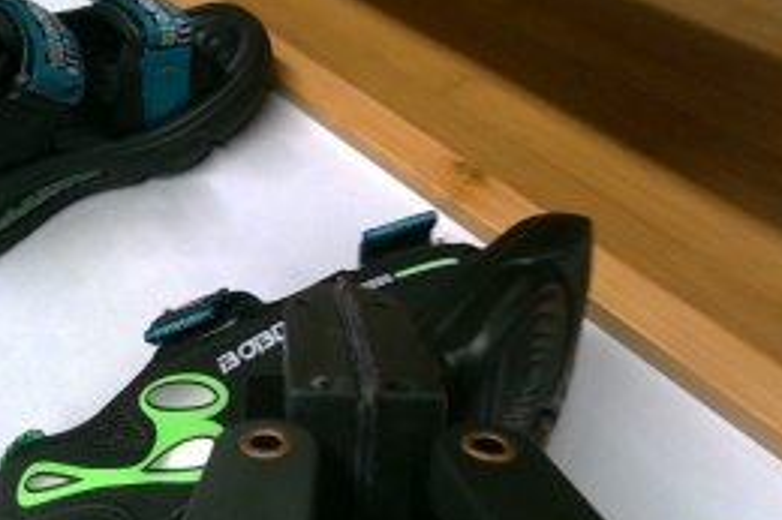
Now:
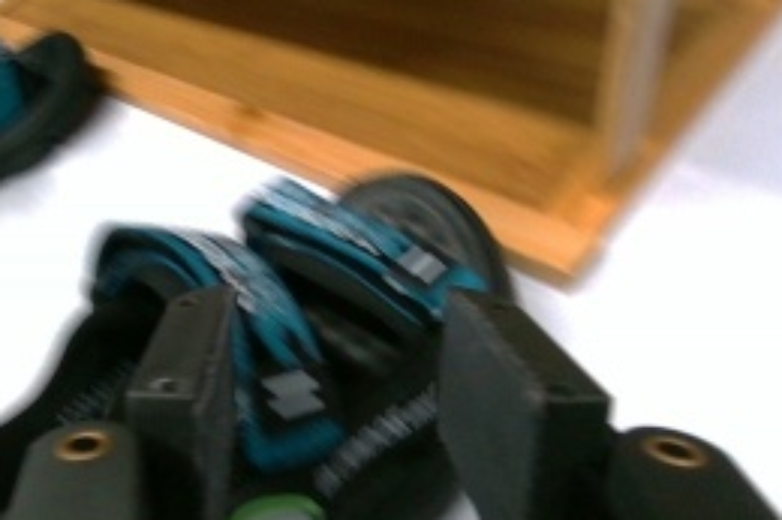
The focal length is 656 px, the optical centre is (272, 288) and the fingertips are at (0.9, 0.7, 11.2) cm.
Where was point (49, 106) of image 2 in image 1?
[216, 101]
